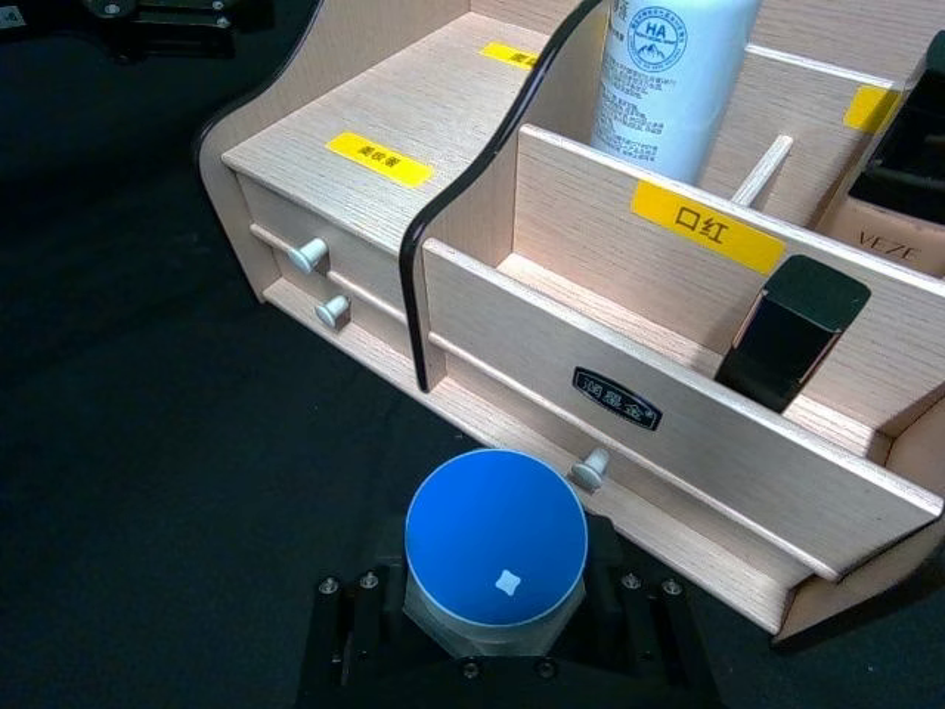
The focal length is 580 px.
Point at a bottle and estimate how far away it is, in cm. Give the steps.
Position in the image: (674, 52)
Edge pixels: (604, 54), (730, 93)
Size in the image = sqrt((730 - 604)^2 + (93 - 54)^2) = 132 px
Actual size: about 4.3 cm
Distance = focal length * actual size / size in the image = 580 * 4.3 / 132 = 18.9 cm
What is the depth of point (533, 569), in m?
0.14
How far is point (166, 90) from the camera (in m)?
0.44
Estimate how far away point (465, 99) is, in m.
0.26
